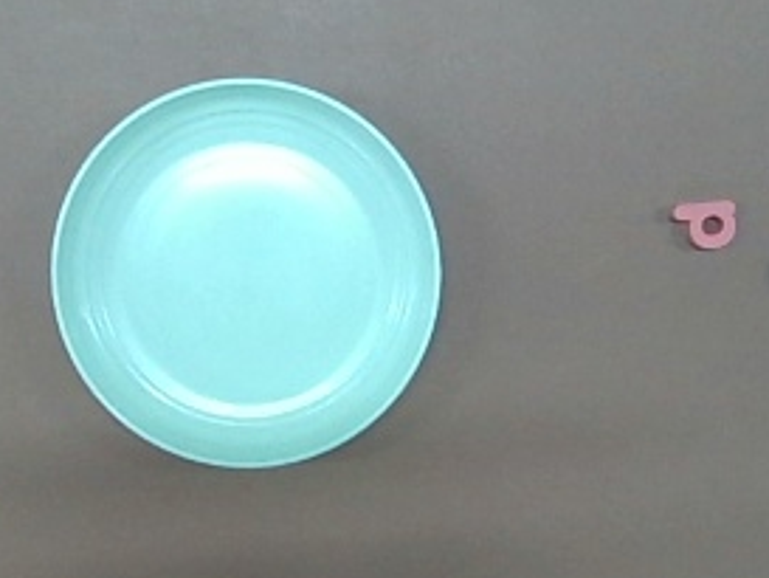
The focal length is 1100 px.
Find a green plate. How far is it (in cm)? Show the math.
Pixel: (243, 243)
Endpoints: (52, 273), (438, 273)
Size in the image = 438 - 52 = 386 px
Actual size ≈ 19.5 cm
Distance from the camera = focal length · actual size / size in the image = 1100 · 19.5 / 386 = 55.6 cm
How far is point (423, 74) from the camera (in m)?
0.565
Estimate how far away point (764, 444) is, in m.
0.596
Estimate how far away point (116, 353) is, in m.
0.569
